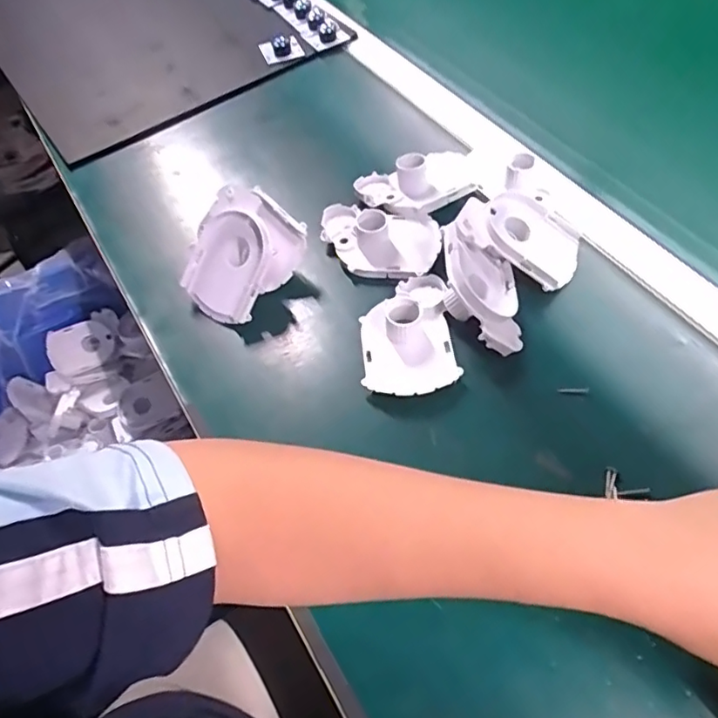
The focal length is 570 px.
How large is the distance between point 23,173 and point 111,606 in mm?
1024

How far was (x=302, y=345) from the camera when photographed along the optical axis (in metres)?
0.445

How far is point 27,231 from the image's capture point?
106.3 centimetres

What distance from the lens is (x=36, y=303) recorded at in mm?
718

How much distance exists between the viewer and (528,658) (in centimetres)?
31.4

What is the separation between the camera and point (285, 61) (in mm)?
629

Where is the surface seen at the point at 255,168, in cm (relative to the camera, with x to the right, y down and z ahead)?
(-9.9, -18.2, 55.0)

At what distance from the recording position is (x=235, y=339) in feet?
1.529

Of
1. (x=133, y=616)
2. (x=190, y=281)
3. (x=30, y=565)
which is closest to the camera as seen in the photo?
(x=30, y=565)

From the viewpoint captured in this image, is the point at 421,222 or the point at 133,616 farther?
the point at 421,222

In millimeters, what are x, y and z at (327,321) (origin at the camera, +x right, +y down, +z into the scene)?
(-25, -29, 454)

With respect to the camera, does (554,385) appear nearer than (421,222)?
Yes

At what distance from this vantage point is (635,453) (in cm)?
37.7

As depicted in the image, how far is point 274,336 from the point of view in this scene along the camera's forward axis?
0.467 metres

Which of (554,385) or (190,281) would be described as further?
(190,281)

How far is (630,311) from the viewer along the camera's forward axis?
0.433 meters

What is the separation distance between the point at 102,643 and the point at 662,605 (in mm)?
221

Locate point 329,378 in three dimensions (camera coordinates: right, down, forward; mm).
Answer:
(-21, 14, 417)

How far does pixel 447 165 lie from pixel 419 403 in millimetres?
228

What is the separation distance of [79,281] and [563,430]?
1.996 ft

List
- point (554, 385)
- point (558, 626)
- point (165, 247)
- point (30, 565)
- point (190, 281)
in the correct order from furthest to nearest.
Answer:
1. point (165, 247)
2. point (190, 281)
3. point (554, 385)
4. point (558, 626)
5. point (30, 565)

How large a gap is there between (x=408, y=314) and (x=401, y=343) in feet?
0.073

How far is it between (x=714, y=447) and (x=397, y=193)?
310 millimetres
